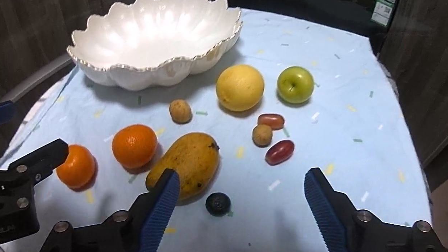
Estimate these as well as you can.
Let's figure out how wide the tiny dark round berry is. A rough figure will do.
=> About 2 centimetres, judging by the image.
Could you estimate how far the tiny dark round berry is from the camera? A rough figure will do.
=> Somewhere near 18 centimetres.
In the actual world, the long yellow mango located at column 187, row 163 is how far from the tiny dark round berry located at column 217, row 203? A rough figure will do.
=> 4 centimetres
